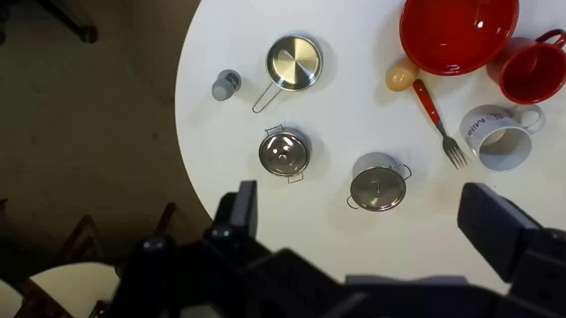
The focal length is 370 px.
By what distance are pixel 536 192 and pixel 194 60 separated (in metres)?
0.692

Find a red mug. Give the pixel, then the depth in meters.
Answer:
(527,70), 0.580 meters

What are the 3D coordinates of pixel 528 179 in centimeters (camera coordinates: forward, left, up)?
(68.8, -45.8, -3.9)

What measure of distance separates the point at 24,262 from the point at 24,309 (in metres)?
1.447

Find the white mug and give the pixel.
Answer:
(494,136)

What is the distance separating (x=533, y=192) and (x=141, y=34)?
4.649ft

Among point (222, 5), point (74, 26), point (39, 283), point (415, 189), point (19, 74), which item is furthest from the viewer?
point (19, 74)

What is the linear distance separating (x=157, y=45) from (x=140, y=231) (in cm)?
102.3

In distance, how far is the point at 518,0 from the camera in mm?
554

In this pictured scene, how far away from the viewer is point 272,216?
2.769 feet

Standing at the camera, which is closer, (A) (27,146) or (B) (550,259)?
(B) (550,259)

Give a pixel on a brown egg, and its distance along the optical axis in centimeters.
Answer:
(401, 75), 58.5 centimeters

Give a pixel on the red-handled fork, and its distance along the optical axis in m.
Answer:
(428, 102), 0.619 m

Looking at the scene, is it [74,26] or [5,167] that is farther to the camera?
[5,167]

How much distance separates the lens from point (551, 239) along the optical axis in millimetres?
114

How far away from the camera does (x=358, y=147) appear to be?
0.725m

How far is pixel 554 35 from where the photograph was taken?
54.4 centimetres

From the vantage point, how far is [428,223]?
777 millimetres

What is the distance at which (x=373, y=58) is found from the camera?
0.639 m

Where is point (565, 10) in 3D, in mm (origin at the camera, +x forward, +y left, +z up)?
(552, -425, 224)

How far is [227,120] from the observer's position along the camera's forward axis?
748mm
